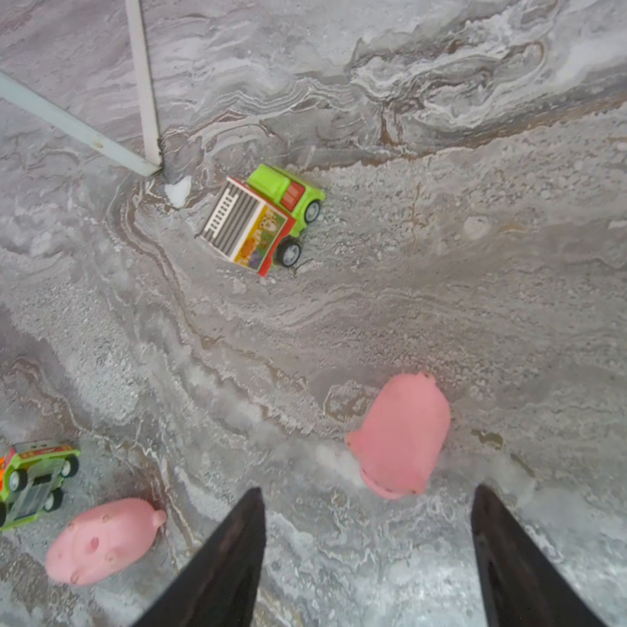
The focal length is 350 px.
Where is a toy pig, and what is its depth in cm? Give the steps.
Position in the image: (106, 538)
Edge pixels: (89, 510), (119, 569)
Size in pixels = sqrt((119 - 89)^2 + (569 - 510)^2) = 66 px
Real size ≈ 3.1 cm
Distance = focal length * real size / size in pixels = 350 * 3.1 / 66 = 16.4 cm
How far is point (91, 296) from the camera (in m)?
0.231
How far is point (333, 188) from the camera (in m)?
0.180
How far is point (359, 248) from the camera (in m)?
0.171
